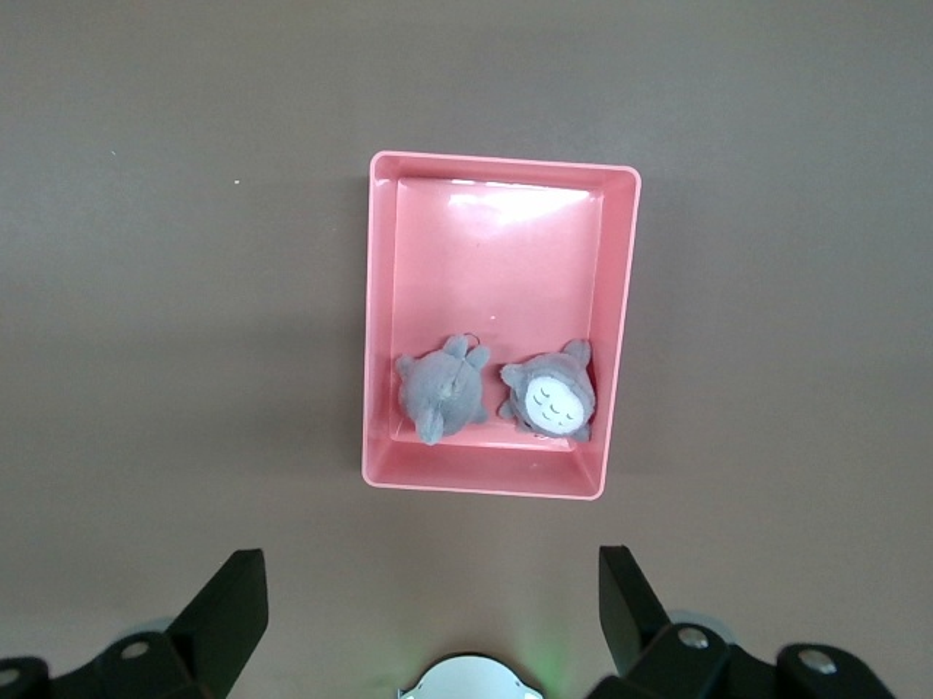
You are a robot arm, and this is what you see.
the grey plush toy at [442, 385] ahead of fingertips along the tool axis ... 41 cm.
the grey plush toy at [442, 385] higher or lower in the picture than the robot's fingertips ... Higher.
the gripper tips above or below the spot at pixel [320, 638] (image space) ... Above.
